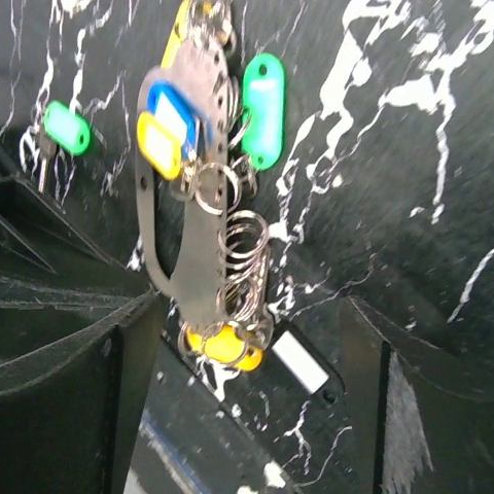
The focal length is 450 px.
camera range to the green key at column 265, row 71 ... 20 centimeters
